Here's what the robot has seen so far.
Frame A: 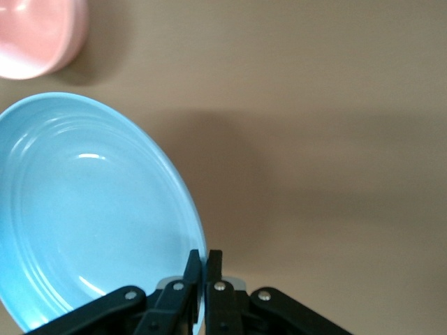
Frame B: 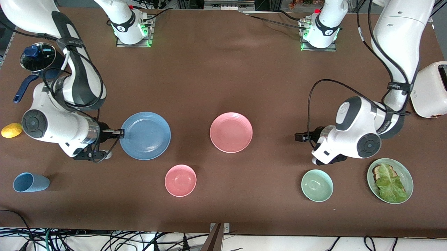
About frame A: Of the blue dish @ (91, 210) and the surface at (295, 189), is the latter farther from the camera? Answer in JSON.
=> {"result": true}
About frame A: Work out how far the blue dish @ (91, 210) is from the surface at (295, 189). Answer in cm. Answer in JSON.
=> {"result_cm": 21.7}
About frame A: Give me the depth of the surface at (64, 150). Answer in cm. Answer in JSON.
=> {"result_cm": 16.5}
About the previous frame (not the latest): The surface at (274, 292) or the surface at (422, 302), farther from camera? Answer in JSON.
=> {"result": "surface at (422, 302)"}
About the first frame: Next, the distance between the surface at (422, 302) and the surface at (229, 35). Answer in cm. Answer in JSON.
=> {"result_cm": 39.1}
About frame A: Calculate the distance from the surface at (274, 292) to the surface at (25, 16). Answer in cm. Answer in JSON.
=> {"result_cm": 36.0}
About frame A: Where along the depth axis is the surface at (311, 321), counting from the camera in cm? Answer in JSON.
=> {"result_cm": 9.4}
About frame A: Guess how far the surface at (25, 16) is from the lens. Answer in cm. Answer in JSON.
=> {"result_cm": 28.5}
